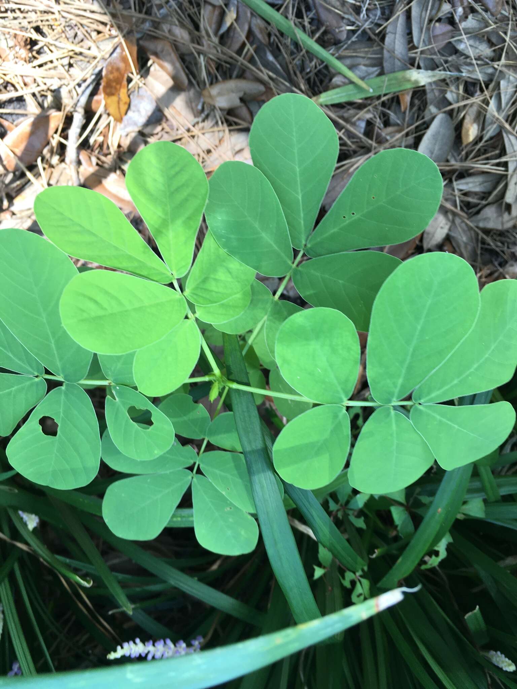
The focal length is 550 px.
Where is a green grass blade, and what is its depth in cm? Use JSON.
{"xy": [268, 492], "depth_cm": 13.5}
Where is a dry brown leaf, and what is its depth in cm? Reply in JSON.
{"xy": [118, 79], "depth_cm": 24.2}
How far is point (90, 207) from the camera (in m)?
0.12
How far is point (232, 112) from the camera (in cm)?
24.6
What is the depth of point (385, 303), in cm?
11.0
